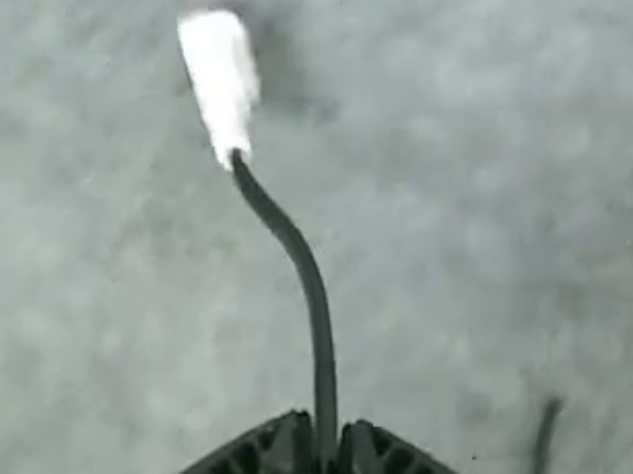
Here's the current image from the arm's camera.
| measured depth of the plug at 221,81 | 0.230 m |
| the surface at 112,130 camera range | 0.245 m |
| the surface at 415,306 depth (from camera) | 0.260 m |
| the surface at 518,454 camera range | 0.267 m |
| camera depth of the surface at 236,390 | 0.253 m |
